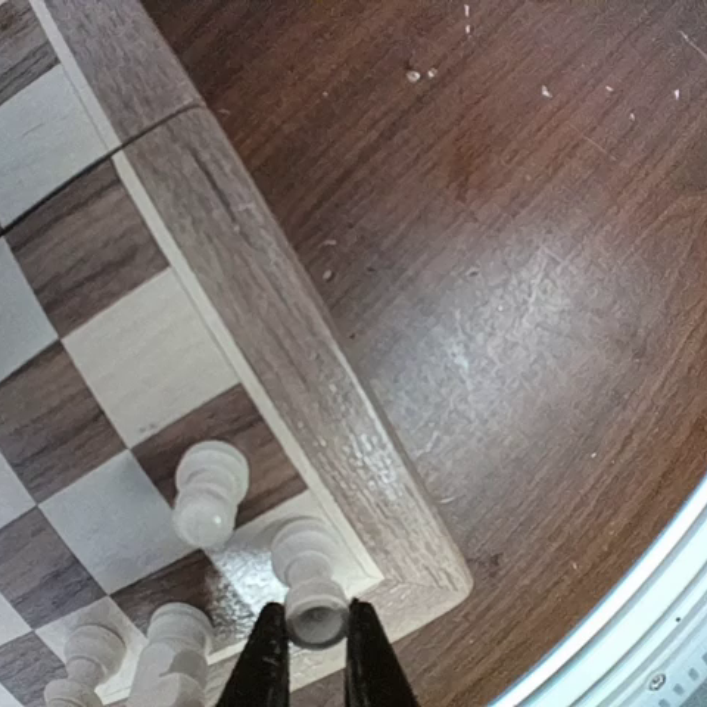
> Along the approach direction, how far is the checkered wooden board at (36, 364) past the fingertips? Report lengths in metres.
0.029 metres
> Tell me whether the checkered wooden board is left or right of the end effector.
left
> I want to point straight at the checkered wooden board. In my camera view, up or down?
up
